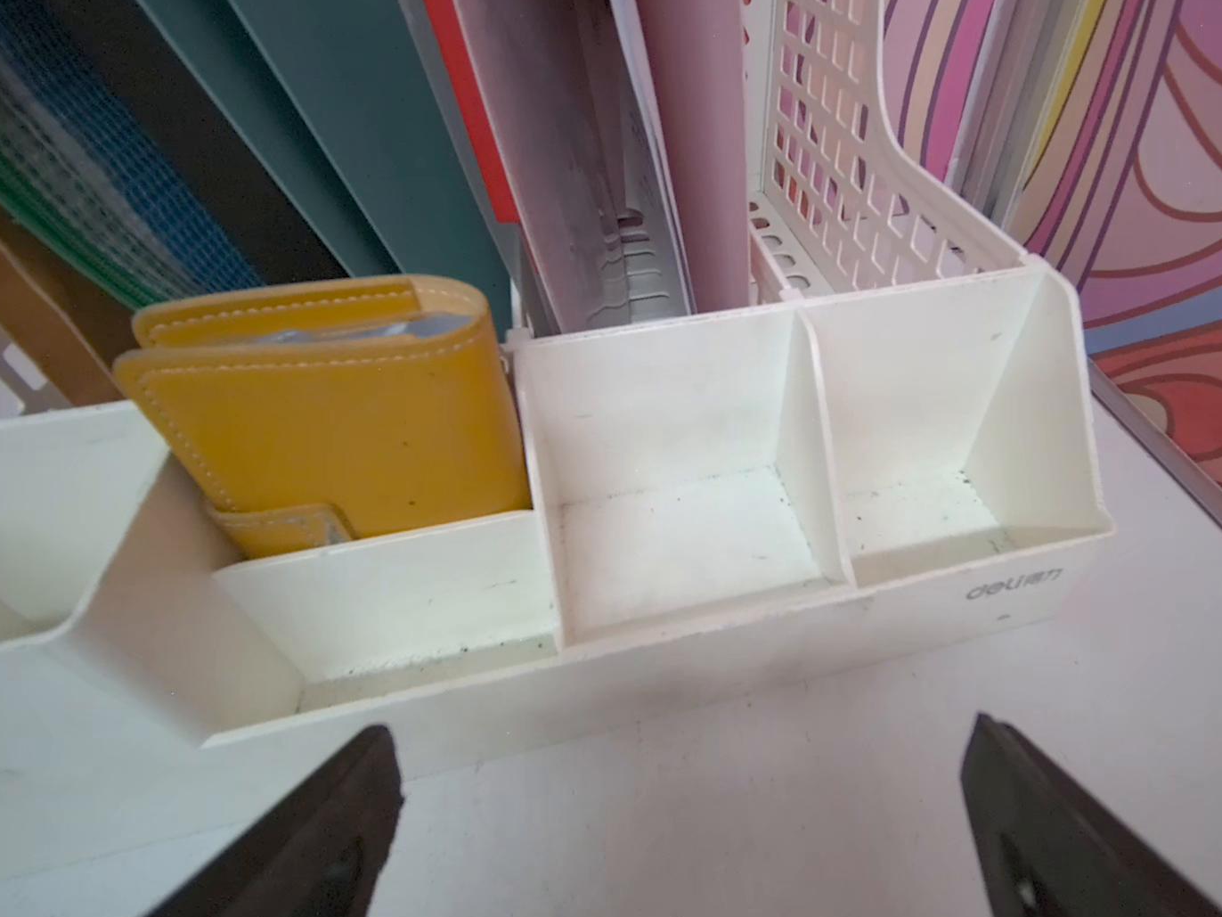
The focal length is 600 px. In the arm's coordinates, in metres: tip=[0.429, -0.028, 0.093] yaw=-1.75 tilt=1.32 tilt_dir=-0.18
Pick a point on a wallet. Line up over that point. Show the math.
Wallet: at (327, 410)
Where the gripper would land: (697, 903)
Gap right in the image ≈ -0.084 m
Gap up in the image ≈ 0.063 m
Image right, in the arm's axes = (cos(yaw), sin(yaw)) = (cos(-1.75), sin(-1.75)) = (-0.178, -0.984)
Image up, in the arm's axes = (-sin(yaw), cos(yaw)) = (0.984, -0.178)
Move = gap right * image right + gap up * image up = -0.084 * (-0.178, -0.984) + 0.063 * (0.984, -0.178) = (0.077, 0.071) m
Target = tip + move = (0.429, -0.028) + (0.077, 0.071) = (0.506, 0.043) m
Distance to move = sqrt(0.077^2 + 0.071^2) = 0.105 m
Lined up already (within 0.02 m)? 0.105 >= 0.02, so no
